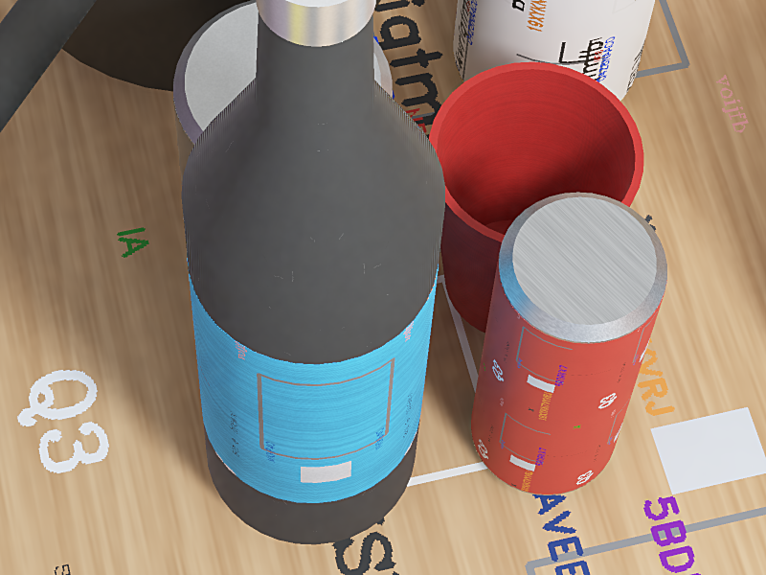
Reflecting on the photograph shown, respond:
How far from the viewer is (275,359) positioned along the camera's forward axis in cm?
64.9

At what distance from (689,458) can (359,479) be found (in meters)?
0.136

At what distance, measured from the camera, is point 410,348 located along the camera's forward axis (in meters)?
0.673

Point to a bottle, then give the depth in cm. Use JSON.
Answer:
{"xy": [312, 279], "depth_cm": 61.0}

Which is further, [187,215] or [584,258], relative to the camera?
[584,258]

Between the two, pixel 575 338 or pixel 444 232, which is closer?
pixel 575 338

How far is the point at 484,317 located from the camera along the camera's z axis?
31.81 inches

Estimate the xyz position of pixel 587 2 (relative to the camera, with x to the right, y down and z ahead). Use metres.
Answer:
(0.073, -0.101, 0.783)

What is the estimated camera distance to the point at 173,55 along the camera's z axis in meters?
0.842

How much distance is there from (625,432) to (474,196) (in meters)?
0.103

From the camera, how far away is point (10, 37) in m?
0.751

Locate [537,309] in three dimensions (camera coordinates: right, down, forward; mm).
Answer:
(48, 7, 678)

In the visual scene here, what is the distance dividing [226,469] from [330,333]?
0.452 feet

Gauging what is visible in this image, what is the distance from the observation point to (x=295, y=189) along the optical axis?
59.1 cm

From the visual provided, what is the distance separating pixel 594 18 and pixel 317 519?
0.205m

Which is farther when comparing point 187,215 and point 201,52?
point 201,52

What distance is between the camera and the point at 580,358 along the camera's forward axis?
688 mm

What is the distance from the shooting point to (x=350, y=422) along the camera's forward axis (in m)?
0.692
